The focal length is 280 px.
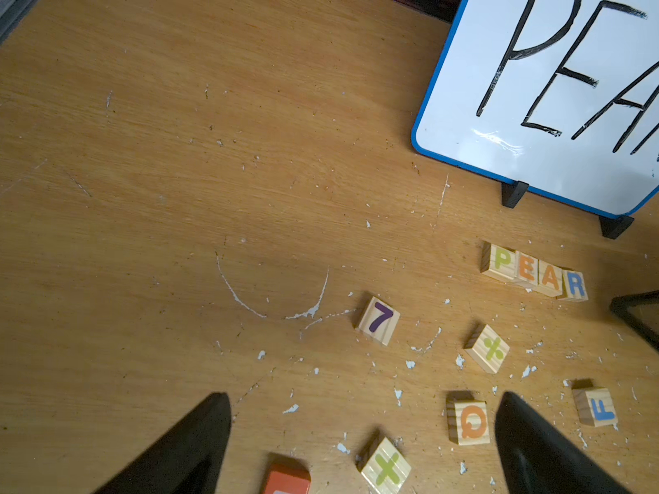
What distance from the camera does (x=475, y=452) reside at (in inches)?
8.93

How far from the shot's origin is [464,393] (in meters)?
0.241

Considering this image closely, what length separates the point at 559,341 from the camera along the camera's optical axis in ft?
0.898

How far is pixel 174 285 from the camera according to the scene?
0.234m

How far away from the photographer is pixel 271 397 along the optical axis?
0.716 ft

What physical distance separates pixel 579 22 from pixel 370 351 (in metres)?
0.320

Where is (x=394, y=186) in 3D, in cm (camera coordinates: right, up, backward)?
(7.4, 6.2, -30.1)

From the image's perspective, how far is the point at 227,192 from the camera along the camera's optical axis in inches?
10.54

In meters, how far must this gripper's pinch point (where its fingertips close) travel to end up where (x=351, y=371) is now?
0.147

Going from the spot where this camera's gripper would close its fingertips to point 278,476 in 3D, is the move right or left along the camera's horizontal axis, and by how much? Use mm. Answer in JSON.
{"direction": "left", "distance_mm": 43}

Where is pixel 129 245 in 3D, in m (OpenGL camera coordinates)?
(-0.160, 0.001, -0.240)

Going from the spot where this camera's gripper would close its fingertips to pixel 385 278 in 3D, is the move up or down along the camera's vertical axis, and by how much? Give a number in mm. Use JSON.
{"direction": "up", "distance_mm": 22}

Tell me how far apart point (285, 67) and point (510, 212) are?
31.4 cm

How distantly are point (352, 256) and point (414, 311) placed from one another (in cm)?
7.7

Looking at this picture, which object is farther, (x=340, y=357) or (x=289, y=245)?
(x=289, y=245)

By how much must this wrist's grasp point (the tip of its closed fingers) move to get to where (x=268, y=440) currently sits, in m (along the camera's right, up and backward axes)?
(-0.052, -0.083, -0.114)

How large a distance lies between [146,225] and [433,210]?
0.904ft

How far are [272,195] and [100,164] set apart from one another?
0.145 metres

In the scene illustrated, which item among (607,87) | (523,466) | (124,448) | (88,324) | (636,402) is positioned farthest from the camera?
(636,402)

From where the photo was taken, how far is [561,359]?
268 mm

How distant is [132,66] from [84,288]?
21.3cm

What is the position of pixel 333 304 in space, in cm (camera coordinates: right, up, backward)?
(0.5, -4.8, -24.9)

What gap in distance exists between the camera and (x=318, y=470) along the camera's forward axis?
208mm

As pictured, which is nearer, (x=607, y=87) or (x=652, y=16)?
(x=652, y=16)

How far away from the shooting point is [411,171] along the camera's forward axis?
31.2cm

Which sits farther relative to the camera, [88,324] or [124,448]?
[88,324]

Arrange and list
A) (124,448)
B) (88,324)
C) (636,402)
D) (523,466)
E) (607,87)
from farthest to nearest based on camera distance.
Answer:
1. (636,402)
2. (607,87)
3. (88,324)
4. (124,448)
5. (523,466)
